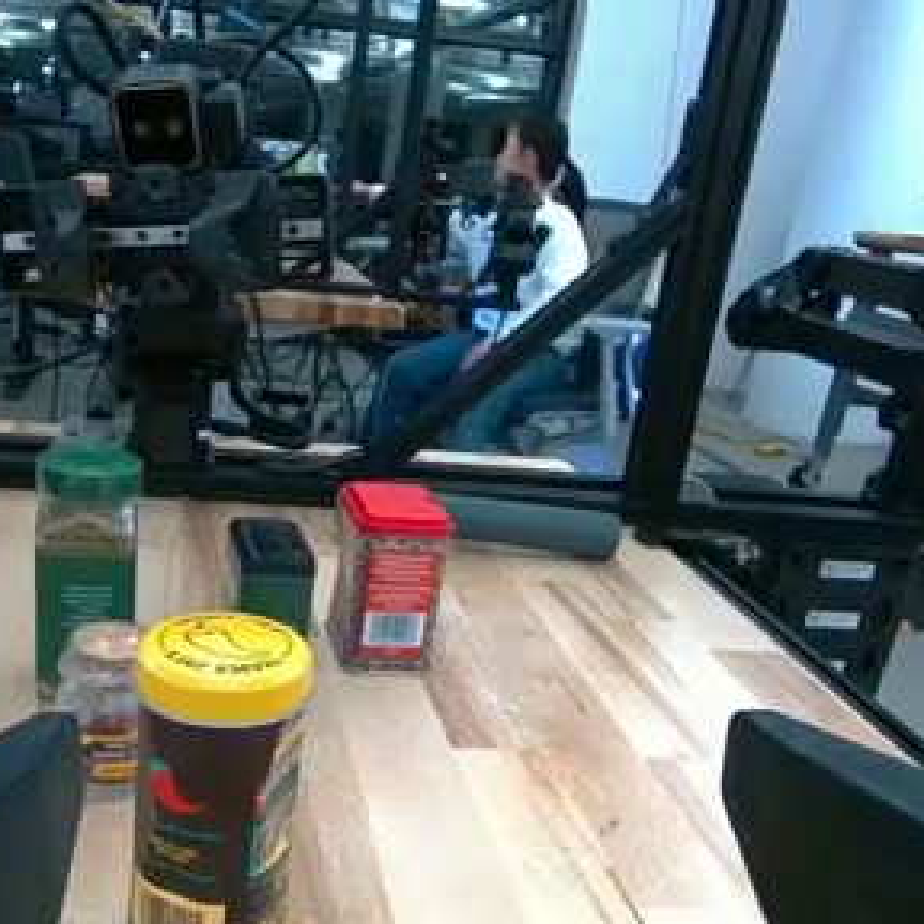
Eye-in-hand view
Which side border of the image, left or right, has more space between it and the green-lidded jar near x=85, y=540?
right
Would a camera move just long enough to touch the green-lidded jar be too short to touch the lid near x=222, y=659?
no
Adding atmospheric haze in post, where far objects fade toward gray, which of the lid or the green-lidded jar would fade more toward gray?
the green-lidded jar
